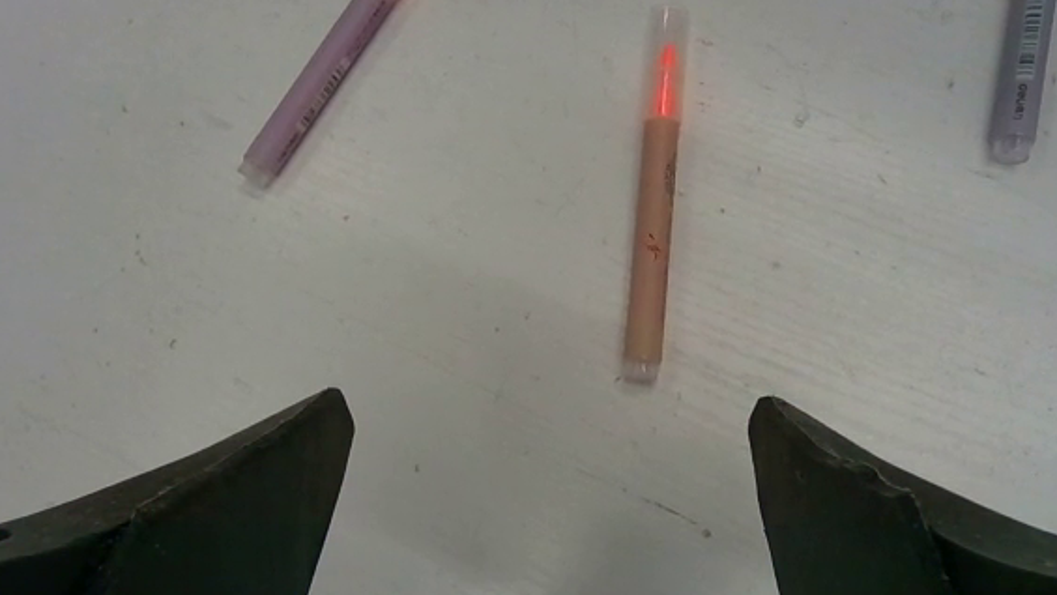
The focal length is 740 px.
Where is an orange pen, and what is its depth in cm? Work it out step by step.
Location: (655, 212)
Edges: (640, 384), (669, 7)
Span in pixels = √((669 − 640)² + (384 − 7)²) = 378 px
Actual span ≈ 12.6 cm
Depth = focal length × actual span ÷ span in pixels = 740 × 12.6 ÷ 378 = 24.7 cm
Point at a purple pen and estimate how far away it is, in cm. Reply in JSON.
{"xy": [345, 30], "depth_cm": 24.6}
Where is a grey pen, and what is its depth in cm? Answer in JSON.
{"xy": [1028, 25], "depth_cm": 21.8}
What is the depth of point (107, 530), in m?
0.079
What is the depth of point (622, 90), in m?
0.240
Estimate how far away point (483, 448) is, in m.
0.227
